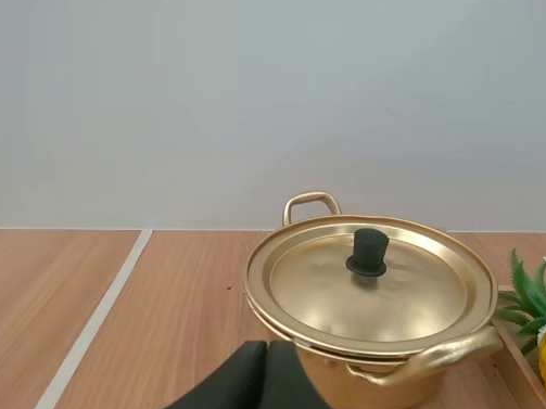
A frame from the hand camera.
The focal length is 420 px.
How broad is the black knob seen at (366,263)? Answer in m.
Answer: It measures about 0.021 metres.
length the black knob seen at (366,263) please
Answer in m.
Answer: Around 0.032 metres, longest side.
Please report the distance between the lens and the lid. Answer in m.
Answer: It's roughly 0.272 metres from the lens.
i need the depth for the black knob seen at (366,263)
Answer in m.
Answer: The camera is 0.279 metres from the black knob seen at (366,263).
